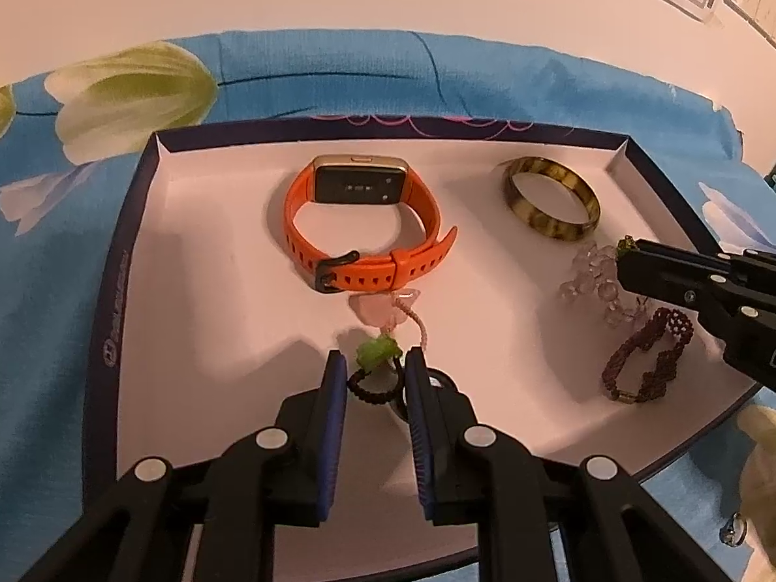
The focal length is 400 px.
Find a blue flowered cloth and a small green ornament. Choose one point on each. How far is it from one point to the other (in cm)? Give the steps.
Blue flowered cloth: pixel (34, 237), depth ≈ 14.9 cm
Small green ornament: pixel (378, 352), depth ≈ 13.1 cm
Difference across the image ≈ 17.8 cm
Depth difference = 14.9 - 13.1 = 1.8 cm
Total distance = √(difference across the image² + depth difference²) = √(17.8² + 1.8²) = 17.9 cm
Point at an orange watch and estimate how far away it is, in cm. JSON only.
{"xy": [382, 181], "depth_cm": 17.8}
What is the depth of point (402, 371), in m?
0.13
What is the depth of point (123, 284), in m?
0.12
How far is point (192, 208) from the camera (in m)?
0.17
